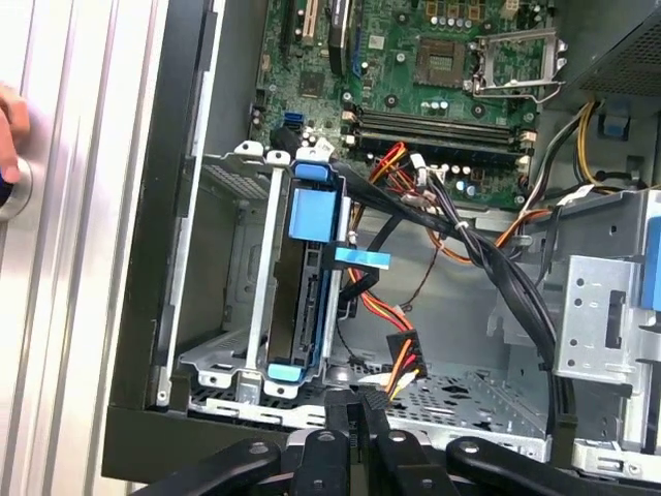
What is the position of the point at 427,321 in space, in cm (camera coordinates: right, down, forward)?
(8.8, 6.2, 36.4)

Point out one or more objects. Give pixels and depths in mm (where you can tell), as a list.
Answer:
- black power plug [402,360]
- disk [311,295]: 218 mm

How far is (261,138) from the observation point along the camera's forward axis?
1.181 ft

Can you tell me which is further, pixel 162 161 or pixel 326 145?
pixel 326 145

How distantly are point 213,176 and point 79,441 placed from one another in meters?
0.29

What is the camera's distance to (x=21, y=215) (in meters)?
0.39

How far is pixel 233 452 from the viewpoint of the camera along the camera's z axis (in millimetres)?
103

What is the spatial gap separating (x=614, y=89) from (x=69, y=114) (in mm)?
476

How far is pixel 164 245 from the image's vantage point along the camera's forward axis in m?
0.20

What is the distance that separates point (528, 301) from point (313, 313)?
0.13 meters

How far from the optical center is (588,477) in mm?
193

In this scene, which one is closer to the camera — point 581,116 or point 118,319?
point 581,116

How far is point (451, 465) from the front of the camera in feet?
0.36

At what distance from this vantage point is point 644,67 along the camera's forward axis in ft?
0.92

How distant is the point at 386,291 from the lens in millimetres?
366

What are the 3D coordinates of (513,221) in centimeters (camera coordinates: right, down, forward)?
(16.0, -2.7, 35.1)

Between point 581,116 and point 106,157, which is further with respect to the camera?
point 106,157

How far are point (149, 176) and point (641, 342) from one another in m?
0.26
